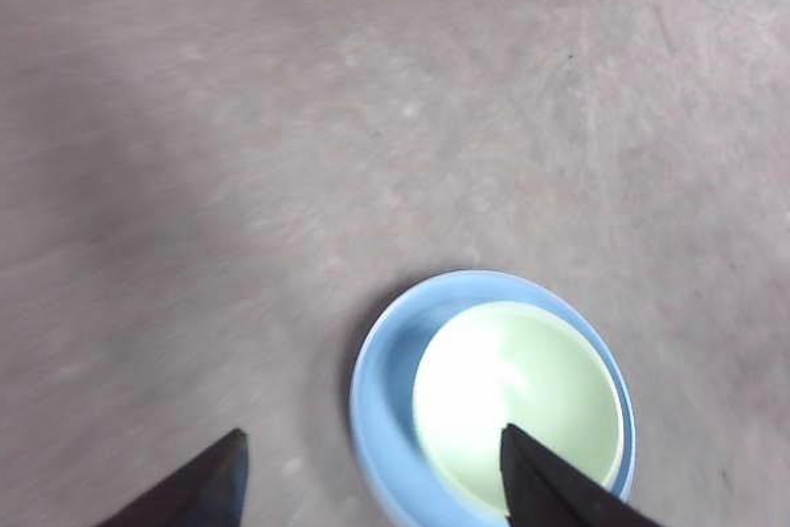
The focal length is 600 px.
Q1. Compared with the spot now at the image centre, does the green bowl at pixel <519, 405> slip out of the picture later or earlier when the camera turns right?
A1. later

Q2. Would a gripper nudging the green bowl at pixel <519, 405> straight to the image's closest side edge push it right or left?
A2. right

